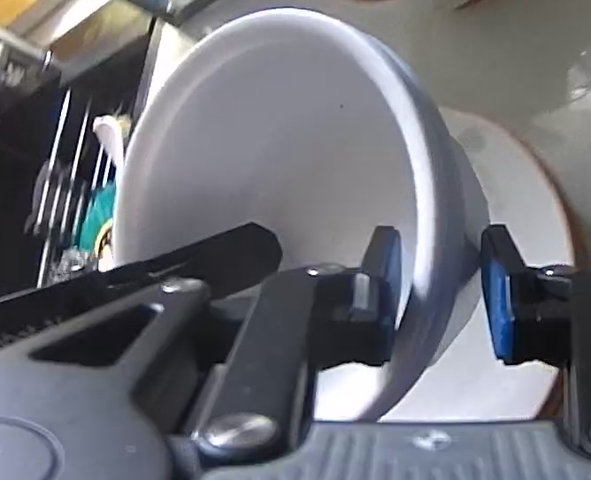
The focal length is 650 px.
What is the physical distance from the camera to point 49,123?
832 mm

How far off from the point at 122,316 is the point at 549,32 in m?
0.300

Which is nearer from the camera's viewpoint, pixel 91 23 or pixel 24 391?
pixel 24 391

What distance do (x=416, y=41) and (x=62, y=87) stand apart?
0.607 m

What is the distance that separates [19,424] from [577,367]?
6.1 centimetres

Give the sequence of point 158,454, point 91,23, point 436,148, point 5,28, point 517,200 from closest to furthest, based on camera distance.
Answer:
point 158,454, point 436,148, point 517,200, point 91,23, point 5,28

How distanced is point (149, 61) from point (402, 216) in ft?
1.730

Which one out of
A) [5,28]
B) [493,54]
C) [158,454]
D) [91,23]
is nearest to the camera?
[158,454]

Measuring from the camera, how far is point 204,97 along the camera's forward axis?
184mm

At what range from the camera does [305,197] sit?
198 millimetres

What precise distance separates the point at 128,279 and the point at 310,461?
12.5 cm

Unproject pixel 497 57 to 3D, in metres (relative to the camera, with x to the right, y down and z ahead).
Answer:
(0.111, -0.100, 0.336)

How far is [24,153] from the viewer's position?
1.049 meters

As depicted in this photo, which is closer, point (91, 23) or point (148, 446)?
point (148, 446)

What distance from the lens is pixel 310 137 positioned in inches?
7.34

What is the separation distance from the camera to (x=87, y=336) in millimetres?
84

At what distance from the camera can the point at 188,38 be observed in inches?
23.27

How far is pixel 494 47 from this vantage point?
1.114ft

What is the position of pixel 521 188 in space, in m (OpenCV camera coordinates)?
(0.095, -0.020, 0.263)

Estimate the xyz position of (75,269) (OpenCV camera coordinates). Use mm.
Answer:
(-256, 44, 734)

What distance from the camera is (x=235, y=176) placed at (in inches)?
7.80

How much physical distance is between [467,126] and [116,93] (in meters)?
0.609

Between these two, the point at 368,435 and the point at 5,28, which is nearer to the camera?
the point at 368,435
